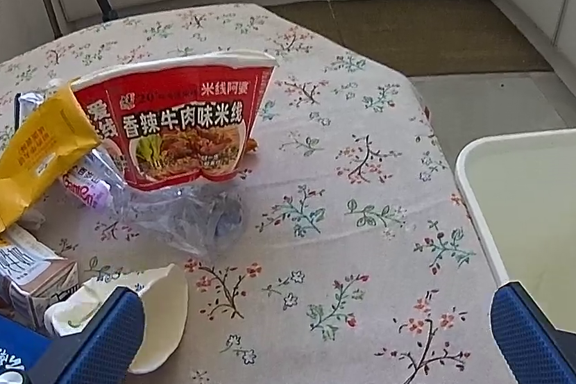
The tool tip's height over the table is 13.0 cm.
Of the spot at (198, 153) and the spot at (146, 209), the spot at (198, 153) is higher.
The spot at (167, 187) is 4.1 cm above the table.
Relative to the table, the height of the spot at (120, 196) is 4.0 cm.
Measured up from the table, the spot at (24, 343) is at 4.0 cm.
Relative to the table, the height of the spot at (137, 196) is 4.0 cm.
